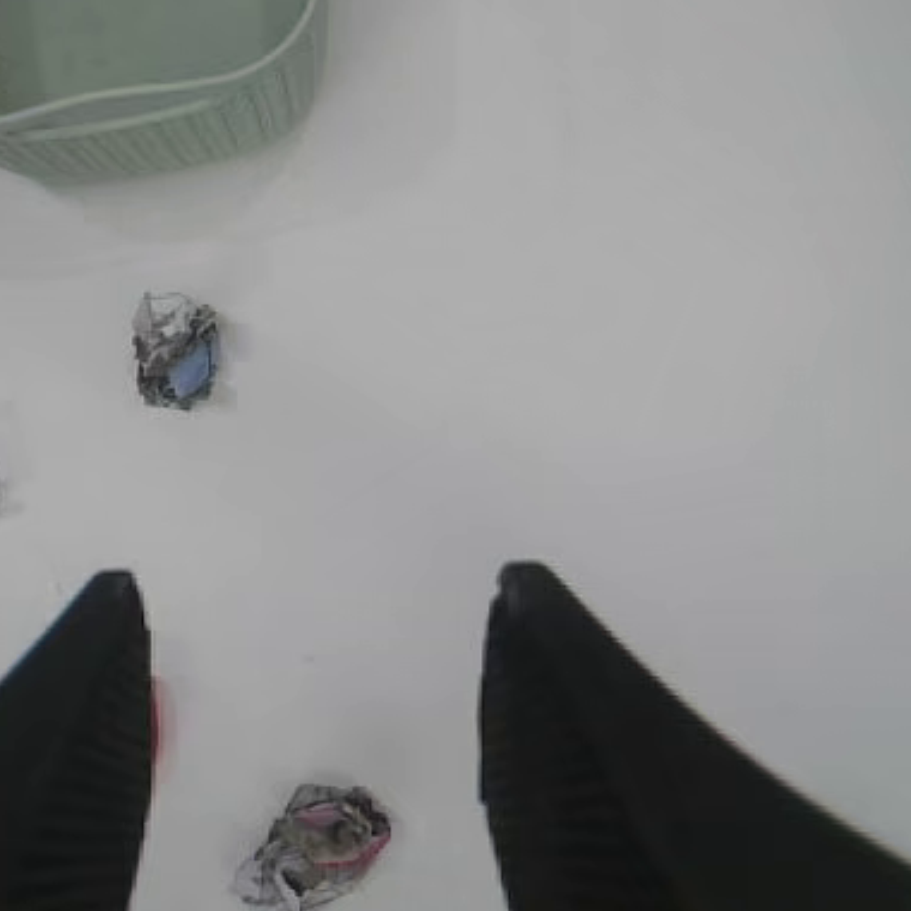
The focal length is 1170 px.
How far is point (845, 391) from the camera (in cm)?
40.9
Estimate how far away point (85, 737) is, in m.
0.091
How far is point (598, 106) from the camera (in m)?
0.441
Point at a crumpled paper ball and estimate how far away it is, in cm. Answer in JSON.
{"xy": [315, 854], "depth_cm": 37.6}
